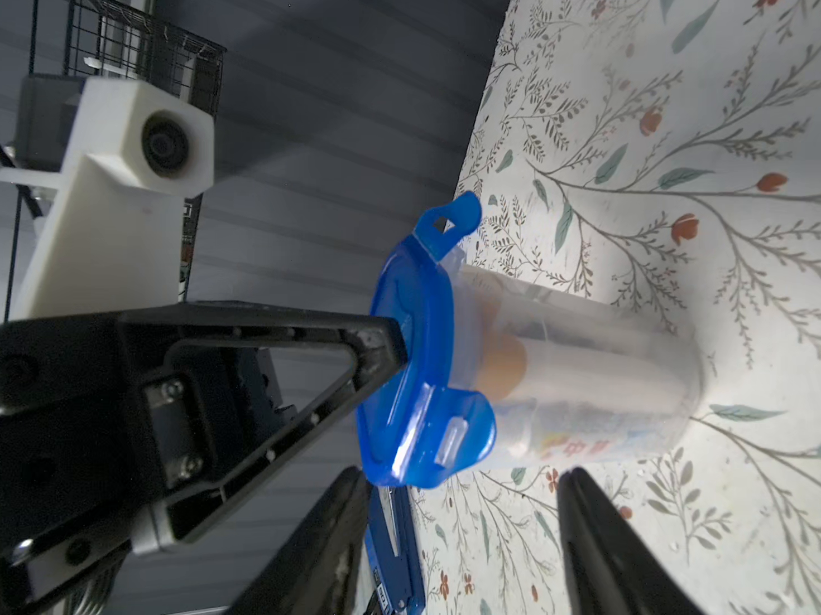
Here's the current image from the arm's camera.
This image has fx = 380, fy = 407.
(1) how to center the jaws on the white tan-capped bottle near (505, 363)? left or right, up or down, how much
Solution: right: 1.2 cm; up: 0.8 cm
(2) What's the along-axis gap between the gripper tips and the white tan-capped bottle near (505, 363)?
A: 2.0 cm
B: 3.7 cm
Solution: B
